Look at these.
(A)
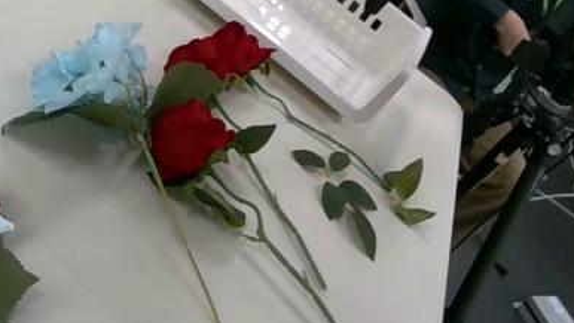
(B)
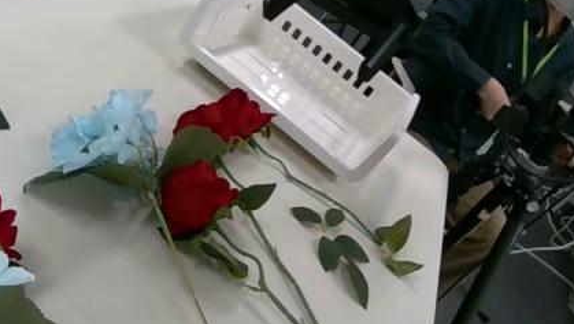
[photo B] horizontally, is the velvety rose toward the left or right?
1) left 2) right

1) left

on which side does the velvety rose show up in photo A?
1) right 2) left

2) left

